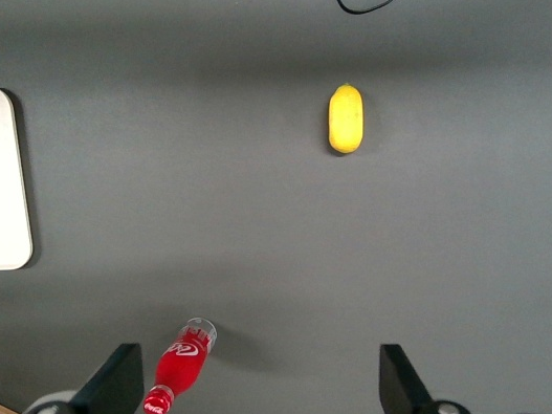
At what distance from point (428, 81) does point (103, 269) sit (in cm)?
52.1

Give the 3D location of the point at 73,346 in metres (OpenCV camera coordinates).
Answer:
(-0.299, 0.206, 0.622)

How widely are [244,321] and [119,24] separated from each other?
0.440 meters

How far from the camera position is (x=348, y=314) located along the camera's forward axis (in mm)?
596

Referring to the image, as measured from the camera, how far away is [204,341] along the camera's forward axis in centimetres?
55.5

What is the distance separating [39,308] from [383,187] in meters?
0.526

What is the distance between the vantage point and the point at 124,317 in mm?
612

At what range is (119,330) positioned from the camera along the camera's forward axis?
0.621 m

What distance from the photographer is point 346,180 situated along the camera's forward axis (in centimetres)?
57.0

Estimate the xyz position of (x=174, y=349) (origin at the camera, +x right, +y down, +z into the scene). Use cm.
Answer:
(-12.5, 17.6, 51.4)

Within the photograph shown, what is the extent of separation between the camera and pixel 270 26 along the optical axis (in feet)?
1.803

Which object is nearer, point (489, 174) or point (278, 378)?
point (489, 174)

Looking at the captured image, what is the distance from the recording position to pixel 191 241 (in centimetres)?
59.2

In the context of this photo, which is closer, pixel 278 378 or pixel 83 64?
pixel 83 64

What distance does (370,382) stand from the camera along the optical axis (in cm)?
62.2

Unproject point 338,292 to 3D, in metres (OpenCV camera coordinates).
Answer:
(0.090, 0.123, 0.592)

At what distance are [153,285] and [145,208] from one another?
4.46 inches

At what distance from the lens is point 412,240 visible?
1.894 feet

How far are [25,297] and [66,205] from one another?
151mm

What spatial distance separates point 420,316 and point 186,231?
0.355m
